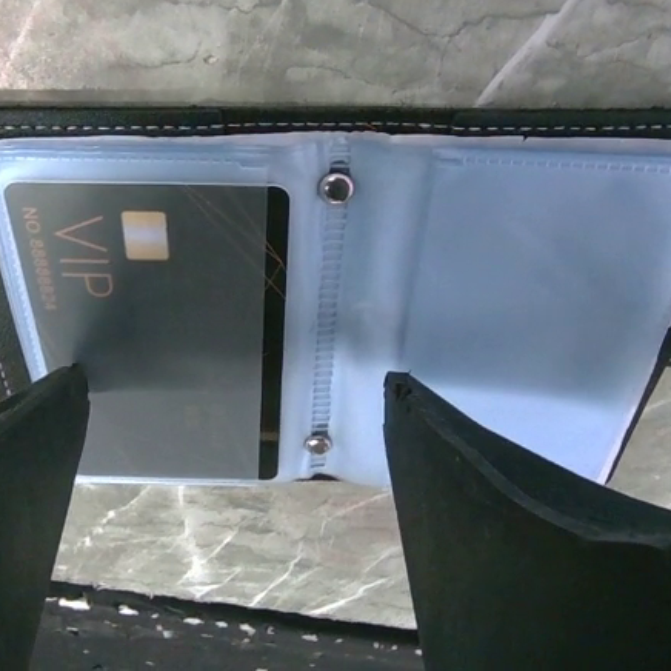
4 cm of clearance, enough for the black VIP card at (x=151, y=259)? No
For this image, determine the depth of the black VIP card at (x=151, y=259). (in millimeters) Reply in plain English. The camera sees the black VIP card at (x=151, y=259) at a depth of 138 mm.
